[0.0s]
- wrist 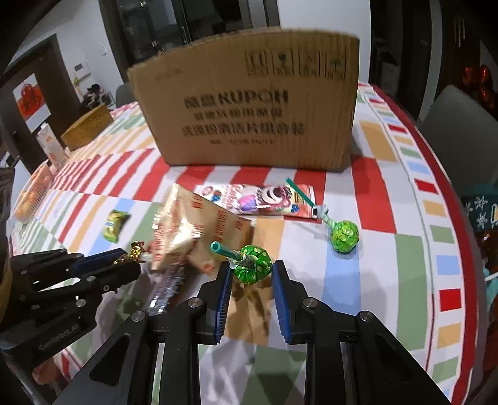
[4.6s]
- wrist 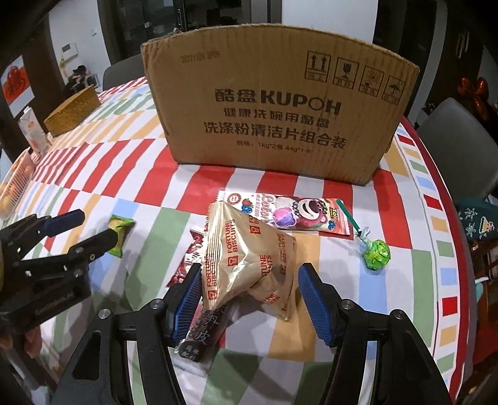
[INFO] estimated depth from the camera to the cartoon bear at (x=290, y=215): 16.6 cm.
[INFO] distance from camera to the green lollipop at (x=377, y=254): 13.2 cm.
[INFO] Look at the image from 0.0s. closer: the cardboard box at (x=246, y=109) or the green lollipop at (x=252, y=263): The green lollipop.
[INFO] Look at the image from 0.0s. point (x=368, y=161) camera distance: 20.8 cm.
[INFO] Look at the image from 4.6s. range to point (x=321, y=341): 11.8 cm.
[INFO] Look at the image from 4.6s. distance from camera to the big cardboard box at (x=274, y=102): 13.4 cm.
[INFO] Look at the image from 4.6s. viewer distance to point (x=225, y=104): 14.1 cm.
